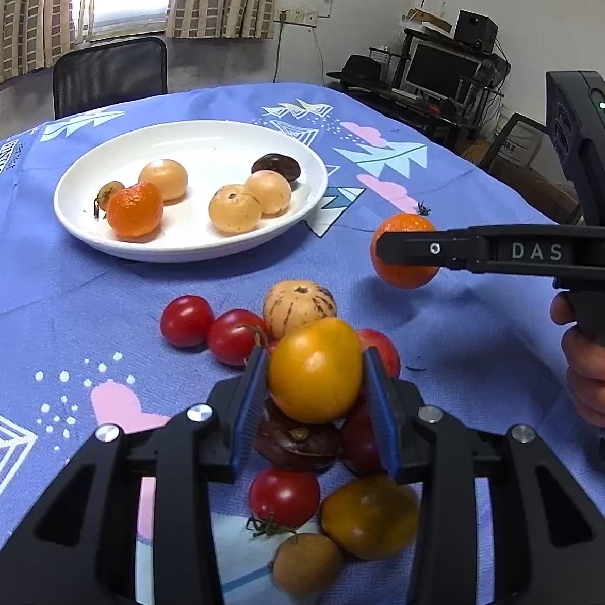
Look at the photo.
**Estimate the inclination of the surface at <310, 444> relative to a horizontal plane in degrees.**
Roughly 28 deg.

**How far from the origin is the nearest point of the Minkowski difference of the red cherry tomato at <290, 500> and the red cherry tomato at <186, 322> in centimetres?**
Roughly 8.0 centimetres.

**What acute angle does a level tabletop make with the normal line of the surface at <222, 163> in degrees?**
Roughly 88 deg.

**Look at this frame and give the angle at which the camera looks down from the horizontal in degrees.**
Roughly 50 deg.

